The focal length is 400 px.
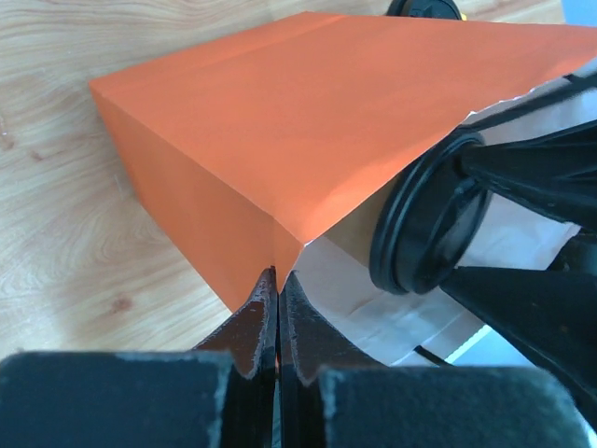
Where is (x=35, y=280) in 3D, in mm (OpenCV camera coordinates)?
(-214, 46, 317)

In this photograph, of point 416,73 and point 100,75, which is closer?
point 416,73

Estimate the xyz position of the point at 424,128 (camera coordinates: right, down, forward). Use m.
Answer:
(0.048, -0.036, 0.155)

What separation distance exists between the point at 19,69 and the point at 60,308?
0.194m

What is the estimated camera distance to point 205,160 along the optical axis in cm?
16.7

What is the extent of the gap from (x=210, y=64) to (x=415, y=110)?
171 millimetres

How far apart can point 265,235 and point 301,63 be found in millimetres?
151

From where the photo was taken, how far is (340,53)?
250 mm

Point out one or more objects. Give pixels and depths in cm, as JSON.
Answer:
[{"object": "orange paper bag", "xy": [327, 112], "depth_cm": 18.2}, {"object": "light wooden tabletop", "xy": [1, 187], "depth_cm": 30.3}]

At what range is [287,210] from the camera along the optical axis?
0.423ft

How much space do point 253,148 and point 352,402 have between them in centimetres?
14.4

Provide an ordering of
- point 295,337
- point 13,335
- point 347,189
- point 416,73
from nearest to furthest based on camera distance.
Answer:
point 295,337
point 347,189
point 416,73
point 13,335

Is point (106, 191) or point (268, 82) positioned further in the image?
point (106, 191)

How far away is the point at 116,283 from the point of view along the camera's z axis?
347mm

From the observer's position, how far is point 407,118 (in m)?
0.165

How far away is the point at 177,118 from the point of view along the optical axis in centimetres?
21.0

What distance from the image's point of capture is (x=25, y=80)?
1.012ft

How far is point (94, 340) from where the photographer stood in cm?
34.0
